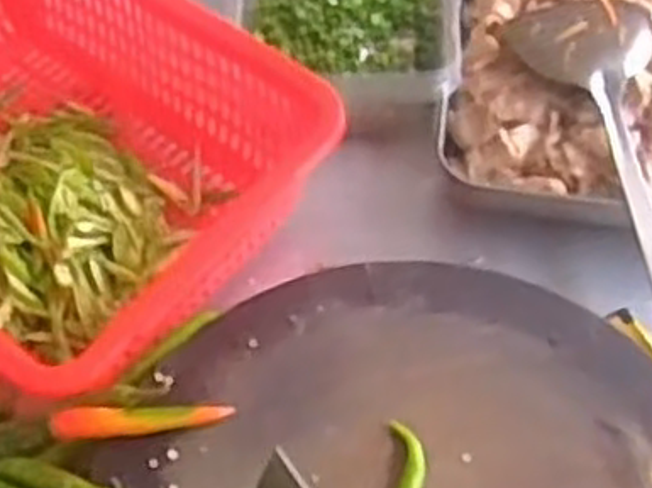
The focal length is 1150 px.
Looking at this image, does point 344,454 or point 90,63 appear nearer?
point 344,454

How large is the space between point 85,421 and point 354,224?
0.252 m

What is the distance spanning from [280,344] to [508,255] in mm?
191

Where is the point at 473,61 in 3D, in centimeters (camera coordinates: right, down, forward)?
(10.2, -12.6, 79.7)

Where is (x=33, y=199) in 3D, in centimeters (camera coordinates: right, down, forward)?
(-18.9, -2.9, 73.7)

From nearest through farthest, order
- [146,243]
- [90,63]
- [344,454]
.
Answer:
[344,454]
[146,243]
[90,63]

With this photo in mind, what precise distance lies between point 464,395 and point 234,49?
26.5 cm

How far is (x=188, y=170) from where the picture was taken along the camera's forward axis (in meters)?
0.796

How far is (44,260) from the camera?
0.721 metres

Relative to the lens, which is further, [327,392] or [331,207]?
[331,207]

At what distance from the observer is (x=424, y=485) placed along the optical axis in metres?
0.612

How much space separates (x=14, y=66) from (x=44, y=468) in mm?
348

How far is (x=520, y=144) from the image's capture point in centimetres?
75.8

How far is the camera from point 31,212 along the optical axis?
0.733 meters

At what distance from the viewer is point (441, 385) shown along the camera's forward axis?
2.133 feet

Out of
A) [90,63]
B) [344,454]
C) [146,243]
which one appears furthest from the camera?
[90,63]

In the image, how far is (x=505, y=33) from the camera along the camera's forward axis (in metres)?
0.789

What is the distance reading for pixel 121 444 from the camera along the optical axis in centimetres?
63.6

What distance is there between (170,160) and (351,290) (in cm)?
18.9

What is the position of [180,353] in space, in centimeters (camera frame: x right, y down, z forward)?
(-8.5, 6.4, 67.0)

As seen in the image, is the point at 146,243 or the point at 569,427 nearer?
the point at 569,427

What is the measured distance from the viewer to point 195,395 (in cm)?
65.5

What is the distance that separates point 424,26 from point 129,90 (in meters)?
0.220
